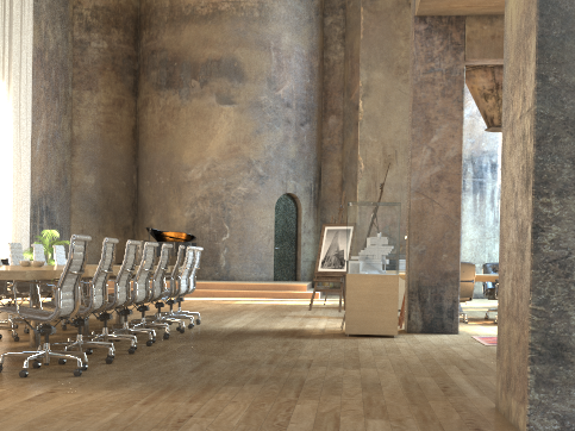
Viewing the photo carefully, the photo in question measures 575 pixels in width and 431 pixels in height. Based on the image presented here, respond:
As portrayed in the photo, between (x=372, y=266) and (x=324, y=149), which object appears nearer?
(x=372, y=266)

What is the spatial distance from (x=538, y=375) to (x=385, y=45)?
1537 cm

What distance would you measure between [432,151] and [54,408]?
807 centimetres

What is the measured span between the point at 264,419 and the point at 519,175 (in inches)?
73.7

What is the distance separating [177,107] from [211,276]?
175 inches

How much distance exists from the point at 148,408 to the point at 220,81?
21.4 meters

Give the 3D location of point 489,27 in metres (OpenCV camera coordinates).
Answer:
(2.41, -2.24, 13.00)

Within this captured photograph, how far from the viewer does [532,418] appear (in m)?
5.22

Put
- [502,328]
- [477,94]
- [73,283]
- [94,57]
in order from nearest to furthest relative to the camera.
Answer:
[502,328]
[73,283]
[477,94]
[94,57]

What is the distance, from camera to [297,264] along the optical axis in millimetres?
27562

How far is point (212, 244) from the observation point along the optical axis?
26577mm

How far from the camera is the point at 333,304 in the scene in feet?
70.0

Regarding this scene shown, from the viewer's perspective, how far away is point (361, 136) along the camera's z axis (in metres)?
20.0

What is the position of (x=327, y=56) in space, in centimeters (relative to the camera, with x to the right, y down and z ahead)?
(106, -424, 2861)

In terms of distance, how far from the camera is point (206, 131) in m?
26.7

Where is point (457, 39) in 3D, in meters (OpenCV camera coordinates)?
(2.04, -2.10, 13.03)

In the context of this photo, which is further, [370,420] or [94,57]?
[94,57]

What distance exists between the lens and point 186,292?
519 inches

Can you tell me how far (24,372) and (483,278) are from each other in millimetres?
9538

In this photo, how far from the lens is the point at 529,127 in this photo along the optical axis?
5421 mm

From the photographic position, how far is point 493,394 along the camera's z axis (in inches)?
273

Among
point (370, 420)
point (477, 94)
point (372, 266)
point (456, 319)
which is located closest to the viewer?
point (370, 420)

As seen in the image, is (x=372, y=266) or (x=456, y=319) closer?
(x=456, y=319)
